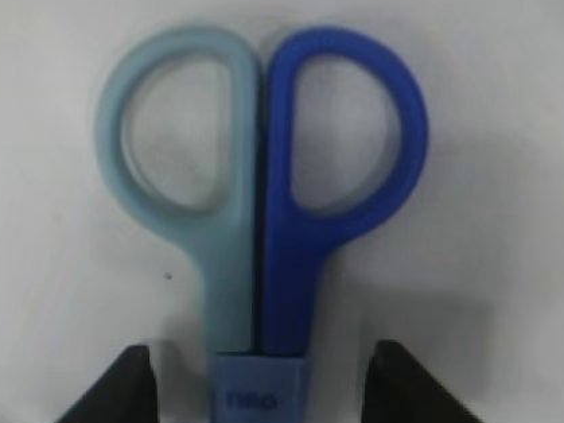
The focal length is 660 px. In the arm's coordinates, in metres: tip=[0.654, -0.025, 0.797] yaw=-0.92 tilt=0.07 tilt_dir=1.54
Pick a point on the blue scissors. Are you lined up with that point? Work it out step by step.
Blue scissors: at (257, 249)
Where the gripper would land: (256, 362)
Gap right in the picture ~ 0.000 m
Gap up in the picture ~ 0.023 m
Picture right, in the arm's axes = (cos(yaw), sin(yaw)) = (cos(-0.92), sin(-0.92)) = (0.606, -0.796)
Picture up, in the arm's axes = (-sin(yaw), cos(yaw)) = (0.796, 0.606)
Move = gap right * picture right + gap up * picture up = 0.000 * (0.606, -0.796) + 0.023 * (0.796, 0.606) = (0.018, 0.014) m
Target = tip + move = (0.654, -0.025) + (0.018, 0.014) = (0.672, -0.011) m
Distance to move = sqrt(0.018**2 + 0.014**2) = 0.023 m
Lined up (within 0.02 m)? 0.023 >= 0.02, so no
